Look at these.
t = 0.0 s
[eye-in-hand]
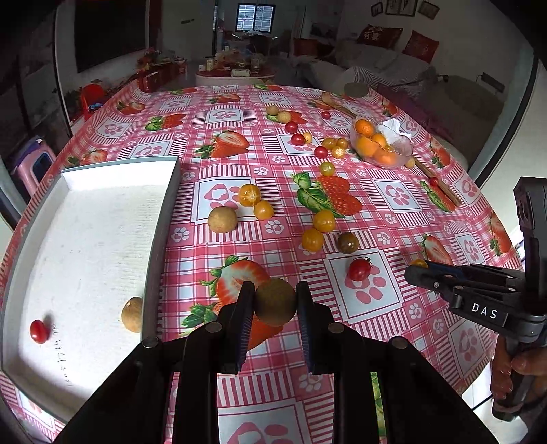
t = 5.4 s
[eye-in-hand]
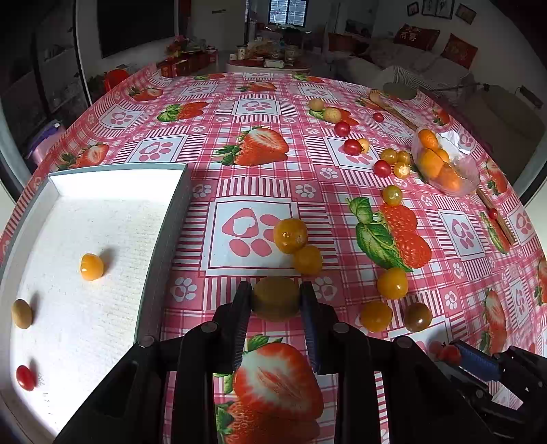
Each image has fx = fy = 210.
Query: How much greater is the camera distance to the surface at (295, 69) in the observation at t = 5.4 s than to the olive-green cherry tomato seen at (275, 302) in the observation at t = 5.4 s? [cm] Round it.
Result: 118 cm
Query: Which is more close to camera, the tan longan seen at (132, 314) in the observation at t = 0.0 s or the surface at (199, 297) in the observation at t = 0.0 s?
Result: the tan longan seen at (132, 314) in the observation at t = 0.0 s
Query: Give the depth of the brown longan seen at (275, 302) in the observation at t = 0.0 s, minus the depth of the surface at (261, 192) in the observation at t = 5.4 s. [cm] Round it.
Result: -8 cm
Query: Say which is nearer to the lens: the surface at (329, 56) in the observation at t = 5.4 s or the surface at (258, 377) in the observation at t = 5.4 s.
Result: the surface at (258, 377) in the observation at t = 5.4 s
